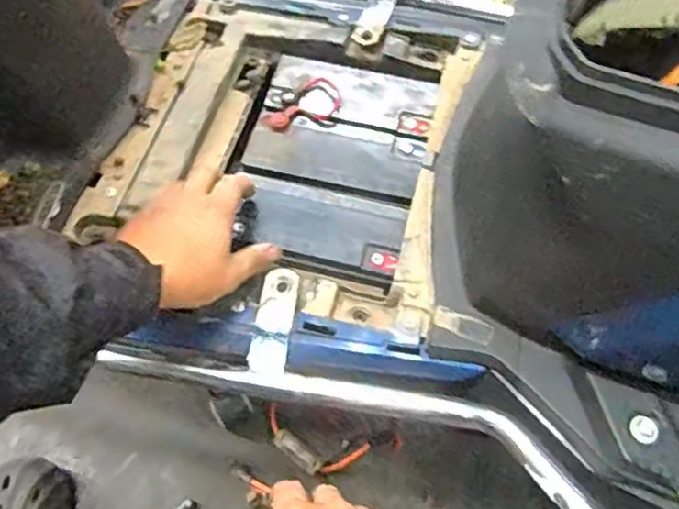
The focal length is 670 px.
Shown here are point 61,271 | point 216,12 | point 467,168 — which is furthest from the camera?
point 216,12

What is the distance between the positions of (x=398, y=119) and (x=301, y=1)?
7.37 inches

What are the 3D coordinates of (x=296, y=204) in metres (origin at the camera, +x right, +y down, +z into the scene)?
(-0.039, -0.048, 0.625)

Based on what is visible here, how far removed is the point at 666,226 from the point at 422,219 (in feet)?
0.734

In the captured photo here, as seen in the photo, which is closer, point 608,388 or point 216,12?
point 608,388

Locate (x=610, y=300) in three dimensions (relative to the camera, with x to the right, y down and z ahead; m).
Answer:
(0.186, 0.031, 0.456)

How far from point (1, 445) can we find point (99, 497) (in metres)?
0.139

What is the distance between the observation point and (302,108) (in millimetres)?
666

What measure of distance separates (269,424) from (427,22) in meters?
0.519

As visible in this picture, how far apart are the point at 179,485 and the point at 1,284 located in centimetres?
52.2

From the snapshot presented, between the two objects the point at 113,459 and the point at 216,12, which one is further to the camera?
the point at 113,459

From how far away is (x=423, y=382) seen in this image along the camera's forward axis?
1.785ft

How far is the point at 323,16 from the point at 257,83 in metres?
0.105

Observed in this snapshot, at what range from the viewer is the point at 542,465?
489mm

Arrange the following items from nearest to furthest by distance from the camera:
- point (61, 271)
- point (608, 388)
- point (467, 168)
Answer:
point (61, 271), point (608, 388), point (467, 168)

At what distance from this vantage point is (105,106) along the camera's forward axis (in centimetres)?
66.2

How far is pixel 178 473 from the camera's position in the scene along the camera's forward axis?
0.844 metres

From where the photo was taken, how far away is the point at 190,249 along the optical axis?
1.663 ft

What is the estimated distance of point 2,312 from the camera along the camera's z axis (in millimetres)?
379

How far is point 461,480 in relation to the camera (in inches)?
33.60

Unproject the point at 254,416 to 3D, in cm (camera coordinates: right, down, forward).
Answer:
(-10.5, 20.1, 86.0)

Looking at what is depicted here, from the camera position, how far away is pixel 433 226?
1.907 ft
